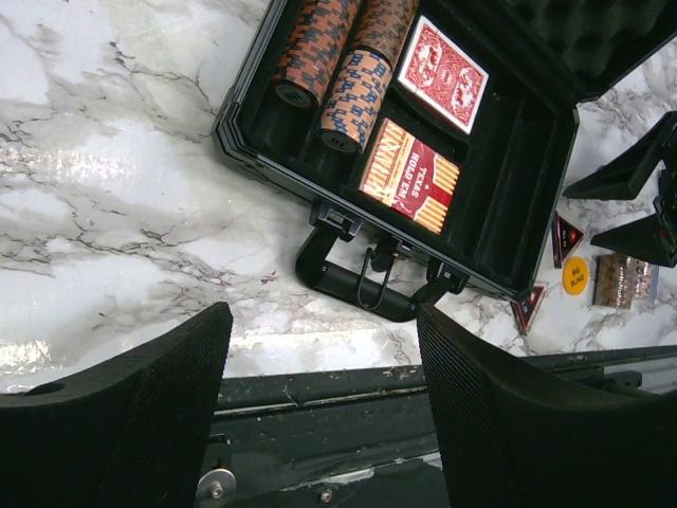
Is the case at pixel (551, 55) positioned to the left or right of the gripper in this frame?
right
Would the case remain out ahead of the end effector after it moves 25 inches forward? Yes or no?
no
